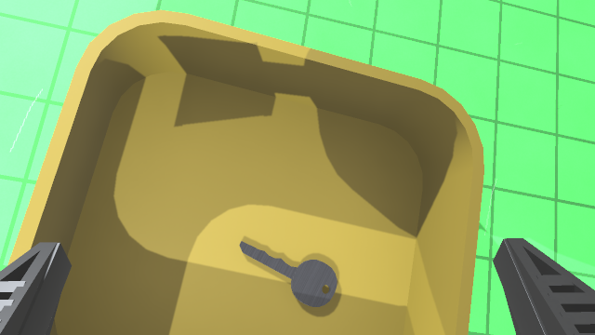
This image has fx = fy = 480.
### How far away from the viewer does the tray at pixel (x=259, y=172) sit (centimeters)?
approx. 21.8 cm

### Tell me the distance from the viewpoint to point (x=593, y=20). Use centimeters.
approx. 27.8 cm

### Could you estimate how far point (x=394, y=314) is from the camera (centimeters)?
approx. 21.6 cm

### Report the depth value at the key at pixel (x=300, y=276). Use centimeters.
approx. 20.8 cm

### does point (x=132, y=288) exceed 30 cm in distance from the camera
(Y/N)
N

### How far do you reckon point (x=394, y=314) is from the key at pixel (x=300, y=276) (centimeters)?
approx. 4.6 cm

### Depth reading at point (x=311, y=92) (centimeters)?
approx. 21.4 cm

